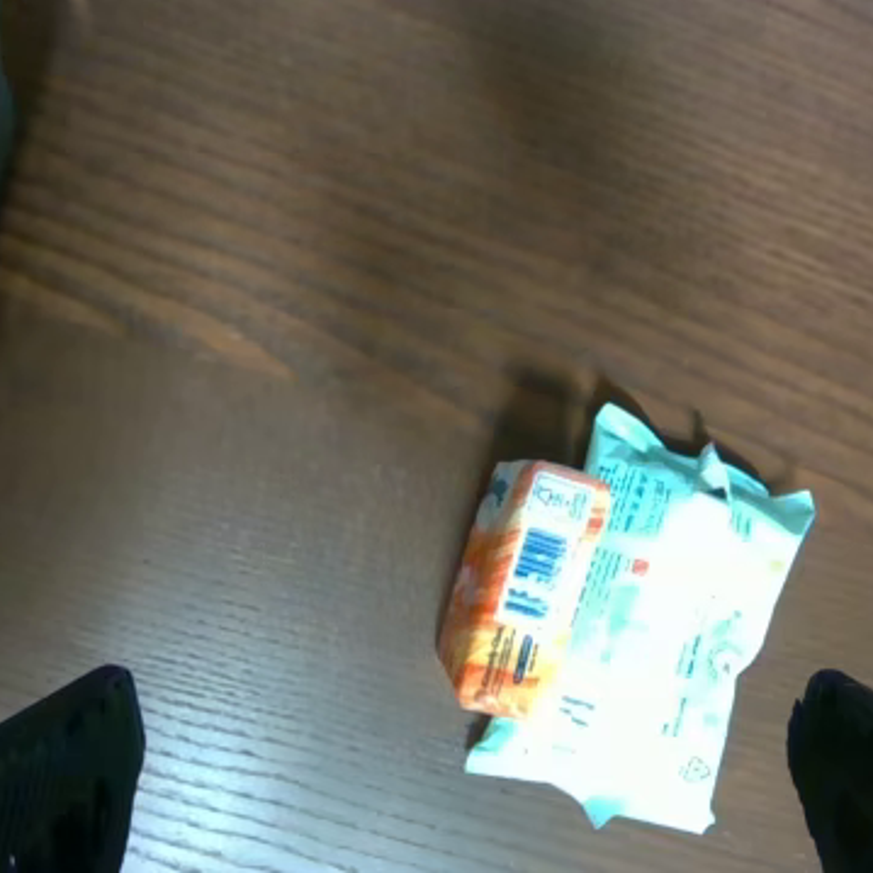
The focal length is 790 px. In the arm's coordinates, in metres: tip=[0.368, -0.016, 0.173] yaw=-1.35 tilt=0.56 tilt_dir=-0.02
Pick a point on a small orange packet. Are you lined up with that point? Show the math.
Small orange packet: at (543, 511)
Where the gripper would land: (376, 575)
Offset right in the picture ≈ 0.045 m
Offset up in the picture ≈ 0.023 m
Picture right, in the arm's axes = (cos(yaw), sin(yaw)) = (cos(-1.35), sin(-1.35)) = (0.219, -0.976)
Picture up, in the arm's axes = (-sin(yaw), cos(yaw)) = (0.976, 0.219)
Move = offset right × picture right + offset up × picture up = 0.045 × (0.219, -0.976) + 0.023 × (0.976, 0.219) = (0.032, -0.039) m
Target = tip + move = (0.368, -0.016) + (0.032, -0.039) = (0.400, -0.055) m
Length of the move = √(0.032² + (-0.039)²) = 0.050 m
Lined up (within 0.02 m)? 0.050 ≥ 0.02, so no
